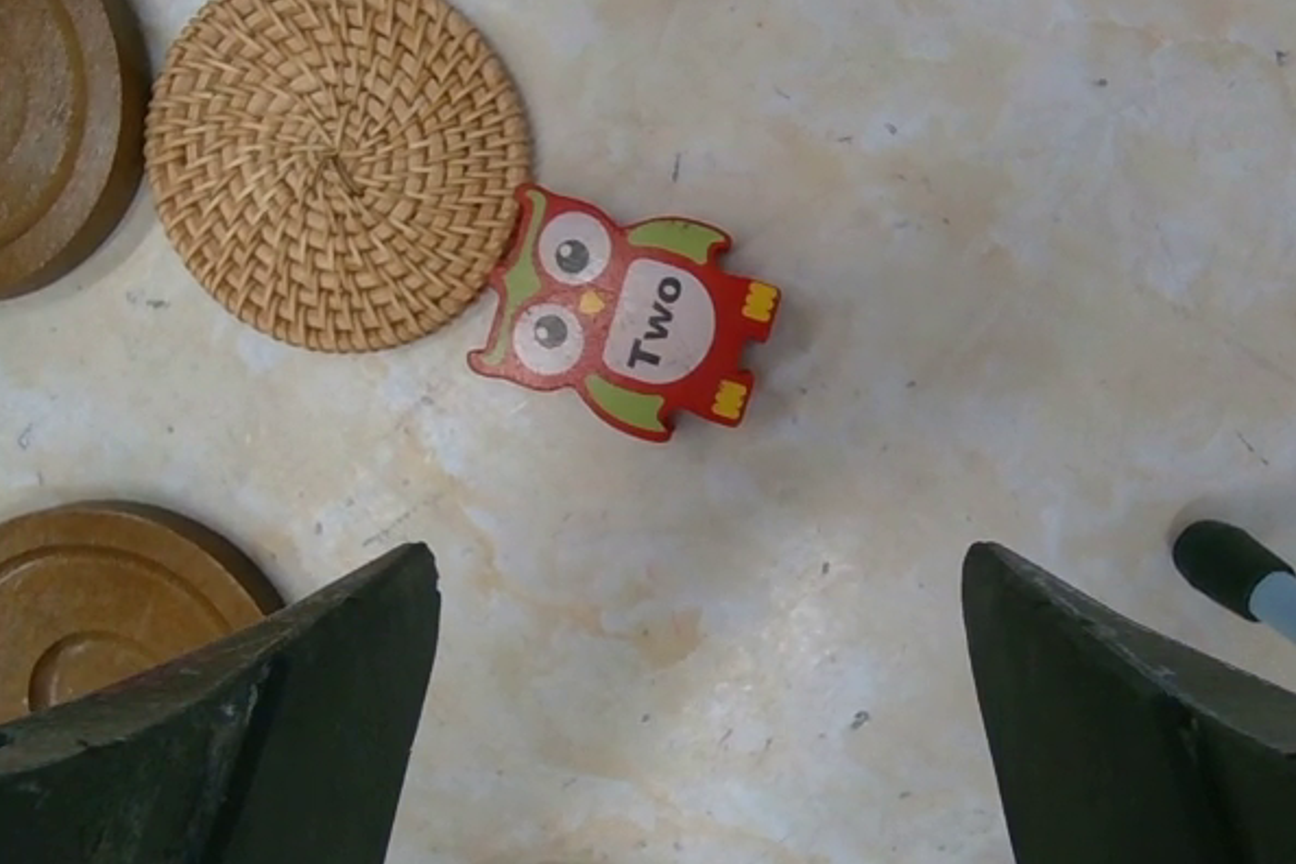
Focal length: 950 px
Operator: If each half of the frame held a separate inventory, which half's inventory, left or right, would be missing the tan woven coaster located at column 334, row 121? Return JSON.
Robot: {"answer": "right"}
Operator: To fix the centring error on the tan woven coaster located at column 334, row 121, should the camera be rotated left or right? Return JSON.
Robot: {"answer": "left"}
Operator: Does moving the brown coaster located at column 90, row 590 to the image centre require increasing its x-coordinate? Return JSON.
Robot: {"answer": "yes"}
